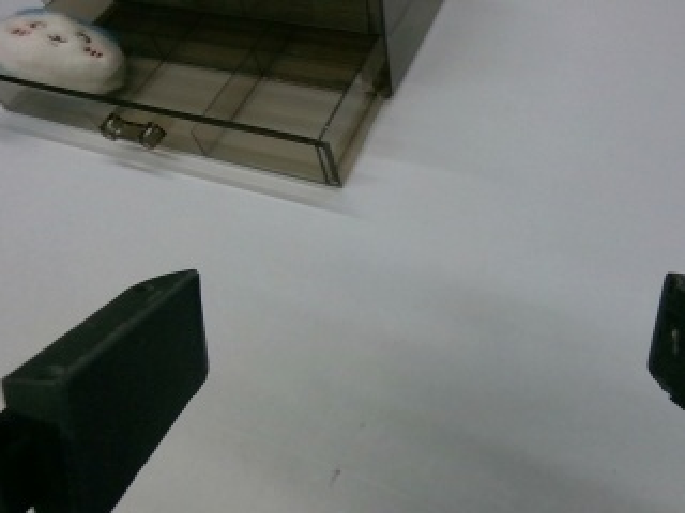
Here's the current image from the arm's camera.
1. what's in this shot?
A smoky see-through drawer unit with its drawer pulled out on a white surface, a small plush face at the drawer's left end, and two dark gripper fingers in the foreground.
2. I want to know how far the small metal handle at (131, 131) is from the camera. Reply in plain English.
253mm.
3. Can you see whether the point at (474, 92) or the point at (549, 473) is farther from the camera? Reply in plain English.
The point at (474, 92), it's more distant.
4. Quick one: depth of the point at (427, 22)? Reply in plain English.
Around 282mm.
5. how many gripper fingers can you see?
Two gripper fingers are visible.
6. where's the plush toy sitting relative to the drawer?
The plush toy is in the open drawer, toward its left end.
